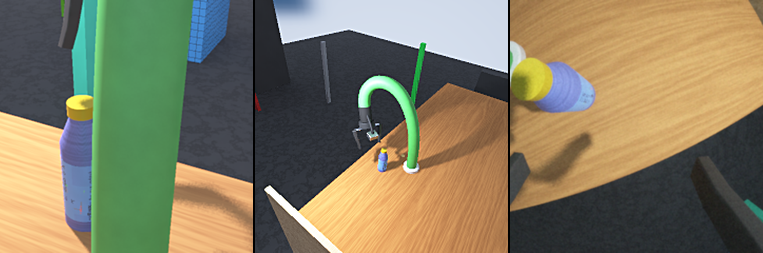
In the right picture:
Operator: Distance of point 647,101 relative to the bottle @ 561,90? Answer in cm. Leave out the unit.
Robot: 15.3
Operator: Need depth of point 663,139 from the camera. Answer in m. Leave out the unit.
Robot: 0.254
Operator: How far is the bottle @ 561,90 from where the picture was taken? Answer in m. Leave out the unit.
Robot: 0.113
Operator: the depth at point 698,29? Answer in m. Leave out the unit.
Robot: 0.239
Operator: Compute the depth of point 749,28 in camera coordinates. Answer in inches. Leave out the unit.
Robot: 9.8
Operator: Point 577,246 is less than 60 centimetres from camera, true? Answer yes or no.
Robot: no
